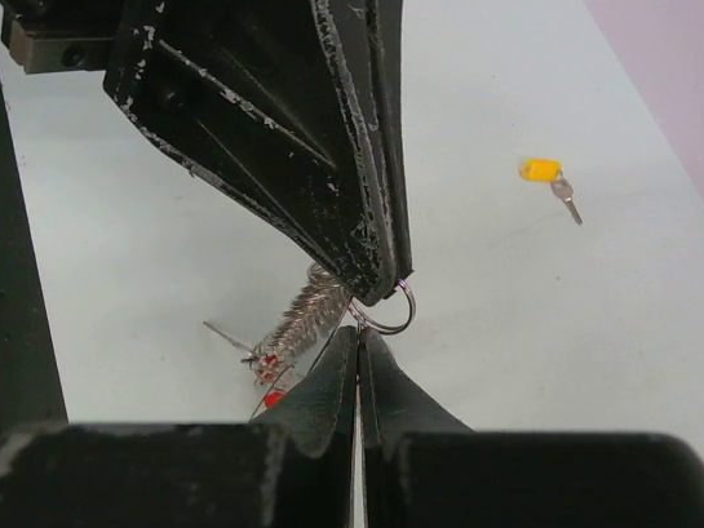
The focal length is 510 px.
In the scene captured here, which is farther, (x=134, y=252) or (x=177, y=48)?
(x=134, y=252)

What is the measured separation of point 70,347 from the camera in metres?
0.307

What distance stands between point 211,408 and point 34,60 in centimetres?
24.6

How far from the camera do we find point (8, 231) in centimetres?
32.7

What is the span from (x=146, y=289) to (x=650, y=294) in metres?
0.475

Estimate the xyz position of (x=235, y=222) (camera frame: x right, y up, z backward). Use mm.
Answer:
(-87, 31, -381)

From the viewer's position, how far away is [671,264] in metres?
0.541

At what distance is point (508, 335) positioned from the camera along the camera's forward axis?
425 mm

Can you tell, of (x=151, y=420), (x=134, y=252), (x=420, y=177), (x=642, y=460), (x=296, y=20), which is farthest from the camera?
(x=420, y=177)

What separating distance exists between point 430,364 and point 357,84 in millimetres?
302

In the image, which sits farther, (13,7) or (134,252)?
(134,252)

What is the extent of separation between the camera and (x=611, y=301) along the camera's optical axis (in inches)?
19.11

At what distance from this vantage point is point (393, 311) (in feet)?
1.300

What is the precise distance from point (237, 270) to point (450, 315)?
0.174m

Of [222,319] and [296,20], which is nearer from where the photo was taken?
[296,20]

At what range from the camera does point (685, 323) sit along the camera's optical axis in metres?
0.509

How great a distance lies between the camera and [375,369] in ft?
0.349

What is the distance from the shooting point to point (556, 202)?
0.517 meters

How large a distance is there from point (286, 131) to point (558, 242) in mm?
430

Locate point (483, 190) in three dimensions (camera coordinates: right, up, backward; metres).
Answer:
(0.127, 0.071, -0.487)

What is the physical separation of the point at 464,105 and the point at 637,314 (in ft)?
0.900

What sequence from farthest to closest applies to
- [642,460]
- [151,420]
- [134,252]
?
[134,252] → [151,420] → [642,460]

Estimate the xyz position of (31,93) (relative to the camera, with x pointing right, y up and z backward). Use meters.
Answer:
(-0.231, 0.123, -0.369)
